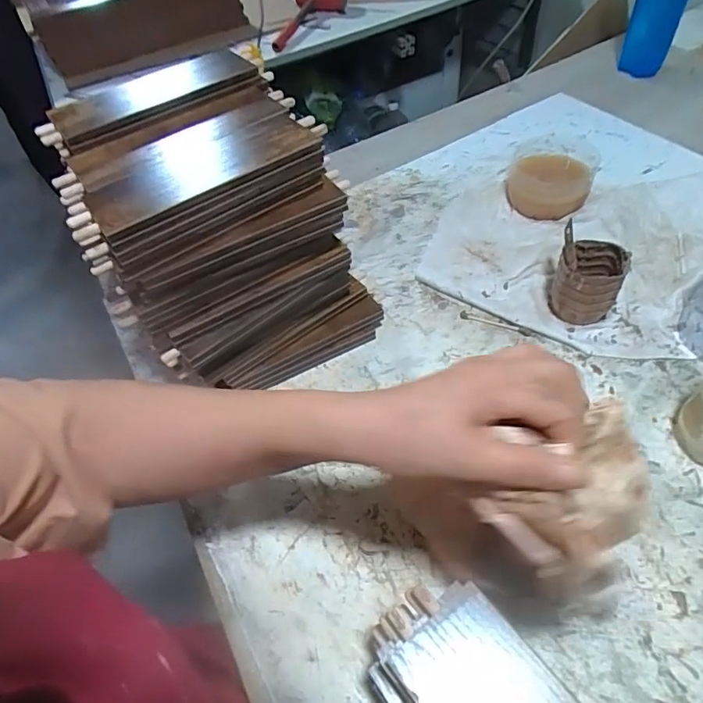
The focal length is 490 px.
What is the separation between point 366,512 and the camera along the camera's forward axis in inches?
17.22

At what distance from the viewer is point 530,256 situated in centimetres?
59.6

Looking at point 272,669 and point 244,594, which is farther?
point 244,594

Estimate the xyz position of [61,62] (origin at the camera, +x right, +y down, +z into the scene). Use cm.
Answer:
(-76.4, -75.9, 127.8)

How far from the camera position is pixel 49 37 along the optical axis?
1255 mm

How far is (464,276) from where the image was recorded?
1.985ft

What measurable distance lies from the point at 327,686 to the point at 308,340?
1.011 feet

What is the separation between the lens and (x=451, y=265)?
0.621m

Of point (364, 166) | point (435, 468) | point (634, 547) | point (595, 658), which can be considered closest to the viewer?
point (435, 468)

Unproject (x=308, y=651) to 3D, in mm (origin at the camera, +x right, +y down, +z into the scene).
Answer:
(-33, 230, 372)

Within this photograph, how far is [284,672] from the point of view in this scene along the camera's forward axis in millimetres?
365

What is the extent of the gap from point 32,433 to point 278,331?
25.9cm

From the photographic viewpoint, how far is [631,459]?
28.3cm

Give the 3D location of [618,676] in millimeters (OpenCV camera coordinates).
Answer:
(191, 233, 348)

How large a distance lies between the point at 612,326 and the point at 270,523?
0.415 metres

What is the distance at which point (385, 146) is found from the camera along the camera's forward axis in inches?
32.55

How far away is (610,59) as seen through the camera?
0.877 m

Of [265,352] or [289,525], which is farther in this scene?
[265,352]

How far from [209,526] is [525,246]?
18.96 inches

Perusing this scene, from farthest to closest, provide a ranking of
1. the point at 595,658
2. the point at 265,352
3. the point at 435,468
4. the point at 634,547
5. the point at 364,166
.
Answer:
1. the point at 364,166
2. the point at 265,352
3. the point at 634,547
4. the point at 595,658
5. the point at 435,468

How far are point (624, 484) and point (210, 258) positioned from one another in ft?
1.115

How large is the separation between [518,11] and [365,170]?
1010mm

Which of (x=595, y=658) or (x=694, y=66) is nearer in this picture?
(x=595, y=658)
